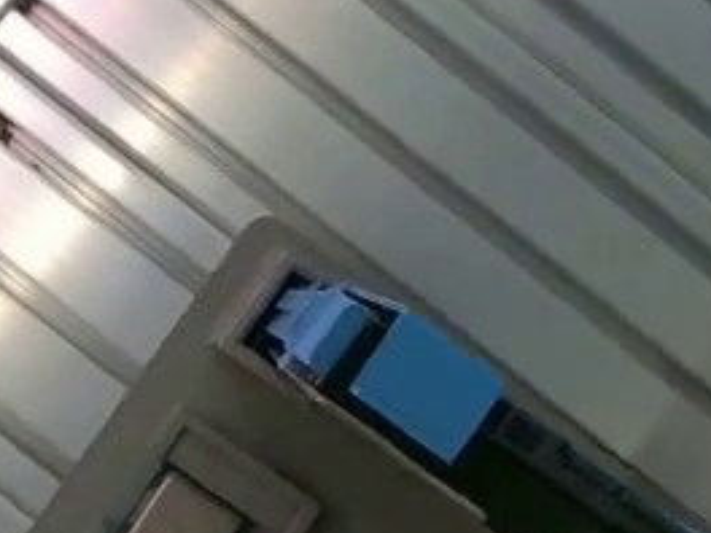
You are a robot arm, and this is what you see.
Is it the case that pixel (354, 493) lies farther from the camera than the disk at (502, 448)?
yes
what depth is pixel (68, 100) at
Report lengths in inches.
14.5 in
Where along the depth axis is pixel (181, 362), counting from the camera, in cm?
36.3 cm
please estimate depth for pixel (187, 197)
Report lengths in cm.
37.4 cm
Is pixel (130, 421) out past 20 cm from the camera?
yes
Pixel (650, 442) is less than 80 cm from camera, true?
yes
